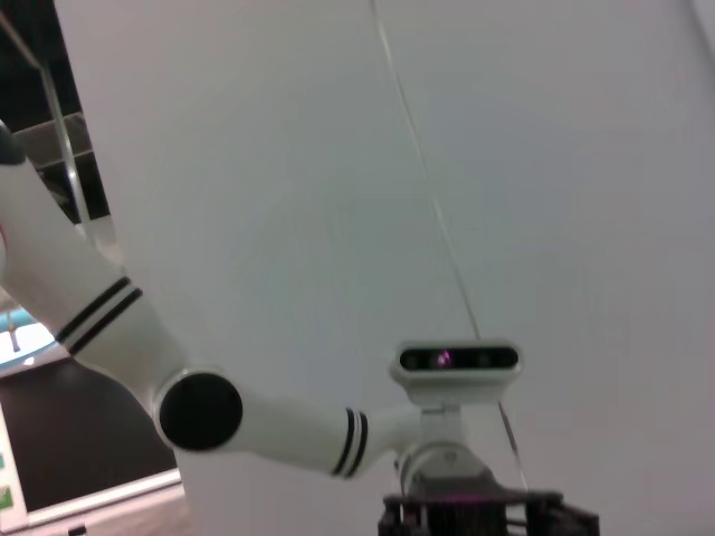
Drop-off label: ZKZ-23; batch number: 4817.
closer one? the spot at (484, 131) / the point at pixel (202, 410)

the point at pixel (202, 410)

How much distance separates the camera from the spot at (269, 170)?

0.928 metres

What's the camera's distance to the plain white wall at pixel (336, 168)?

0.927 metres

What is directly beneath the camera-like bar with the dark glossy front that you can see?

The end of the white robot arm is beneath it, with a black gripper-like part at the bottom.

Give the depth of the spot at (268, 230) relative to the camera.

0.919 metres

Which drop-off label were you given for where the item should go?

The drop-off label is ZKZ-23.

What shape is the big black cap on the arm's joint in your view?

It is round.

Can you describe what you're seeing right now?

I see a white robot arm with black stripes and a camera-like sensor near its end, in front of a large plain pale surface with a thin cable running down it.

